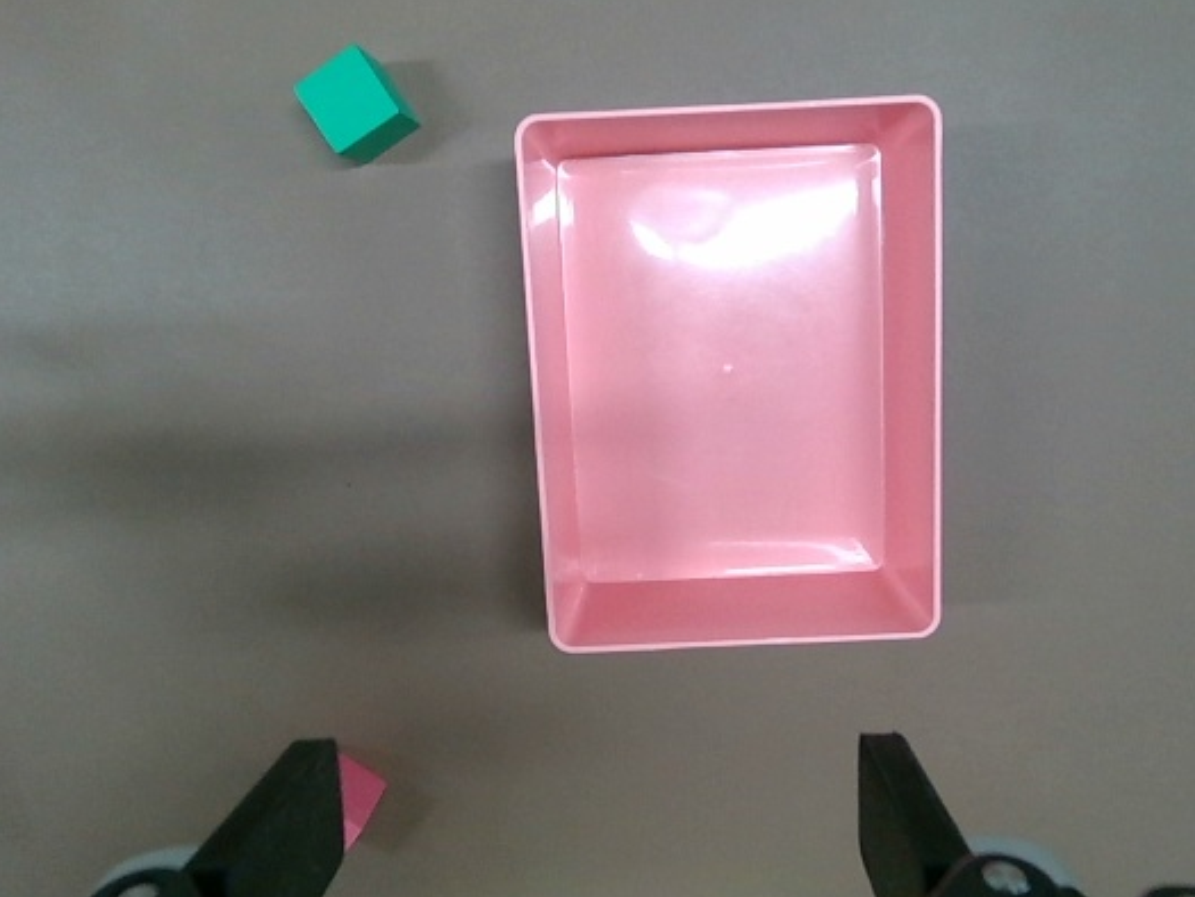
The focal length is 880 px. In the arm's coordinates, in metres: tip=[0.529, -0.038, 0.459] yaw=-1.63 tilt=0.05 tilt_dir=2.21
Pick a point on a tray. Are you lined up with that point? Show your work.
Tray: at (538, 401)
Spot straight below the gripper: (662, 413)
Offset right in the image ≈ -0.072 m
Offset up in the image ≈ 0.021 m
Image right, in the arm's axes = (cos(yaw), sin(yaw)) = (cos(-1.63), sin(-1.63)) = (-0.059, -0.998)
Image up, in the arm's axes = (-sin(yaw), cos(yaw)) = (0.998, -0.059)
Move = offset right × image right + offset up × image up = -0.072 × (-0.059, -0.998) + 0.021 × (0.998, -0.059) = (0.025, 0.071) m
Goal = tip + move = (0.529, -0.038) + (0.025, 0.071) = (0.554, 0.033) m
Distance to move = √(0.025² + 0.071²) = 0.075 m
Lined up (within 0.02 m)? 0.075 ≥ 0.02, so no
